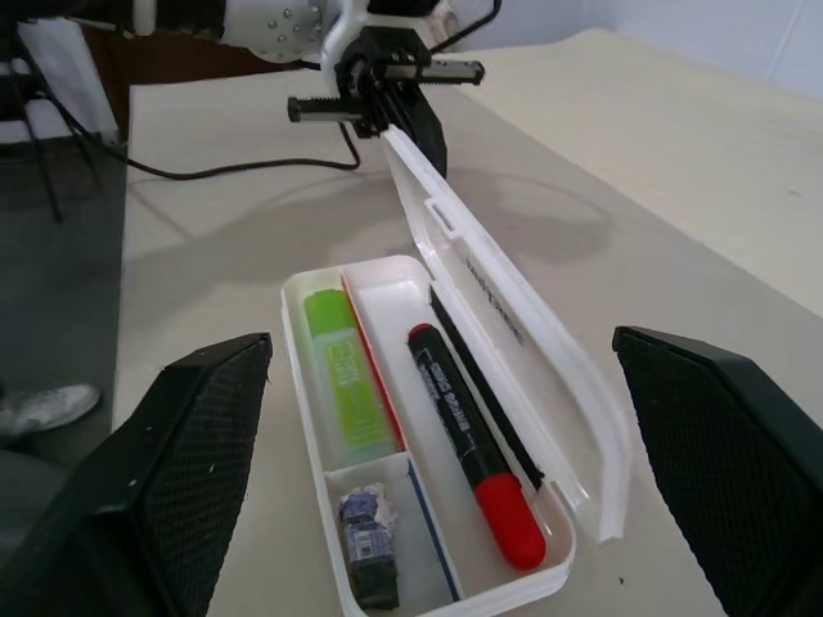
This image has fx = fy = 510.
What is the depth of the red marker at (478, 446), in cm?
21.1
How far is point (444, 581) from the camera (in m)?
0.189
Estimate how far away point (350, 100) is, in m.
0.300
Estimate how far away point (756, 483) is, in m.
0.064
